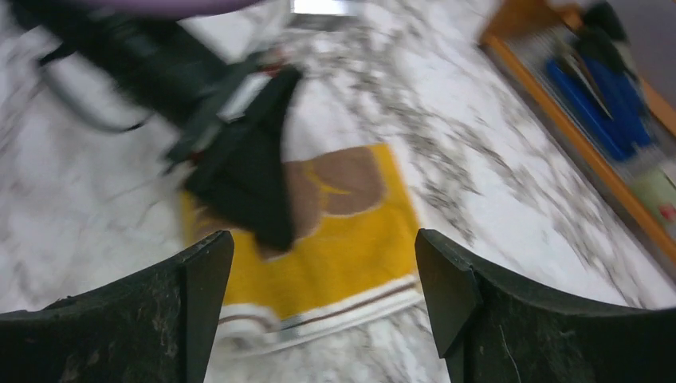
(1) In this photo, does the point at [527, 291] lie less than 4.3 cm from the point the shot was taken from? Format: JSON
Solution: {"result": false}
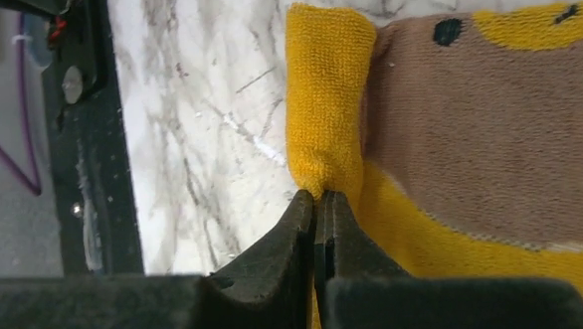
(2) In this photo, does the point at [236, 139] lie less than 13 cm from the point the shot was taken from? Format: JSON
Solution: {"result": false}
